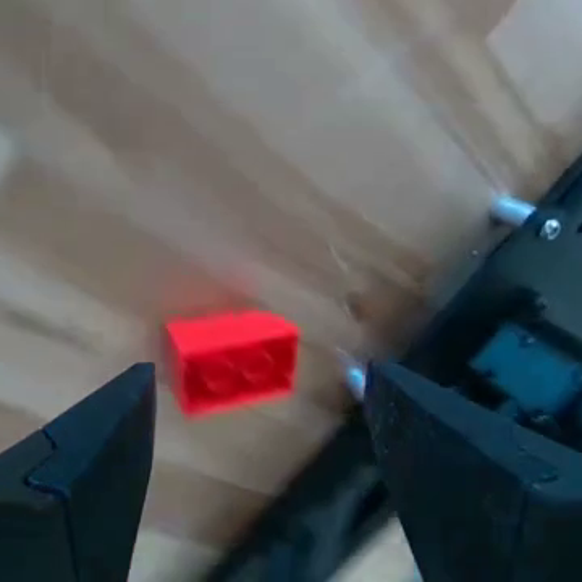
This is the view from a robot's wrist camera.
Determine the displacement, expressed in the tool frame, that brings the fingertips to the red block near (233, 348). Left by 0.4cm, down by 3.5cm, forward by 8.5cm
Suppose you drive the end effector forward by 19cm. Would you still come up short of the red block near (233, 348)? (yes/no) No
